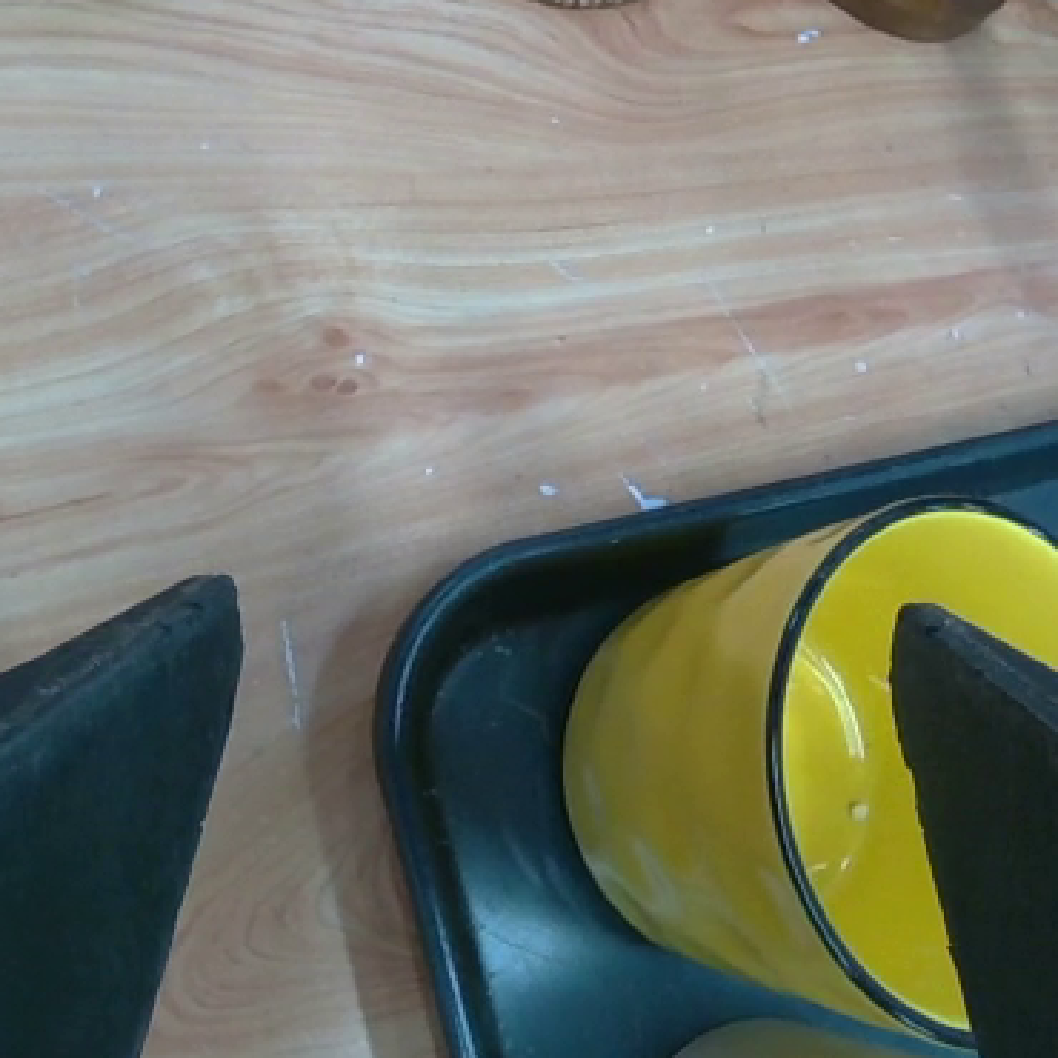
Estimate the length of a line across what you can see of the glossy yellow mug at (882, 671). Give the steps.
Actual size ~ 9.6 cm
Edges: (710, 965), (979, 506)
Apparent size = sqrt((979 - 710)**2 + (965 - 506)**2) = 532 px
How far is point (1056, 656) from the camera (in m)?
0.208
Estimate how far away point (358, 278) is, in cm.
24.9
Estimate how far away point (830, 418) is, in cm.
29.8
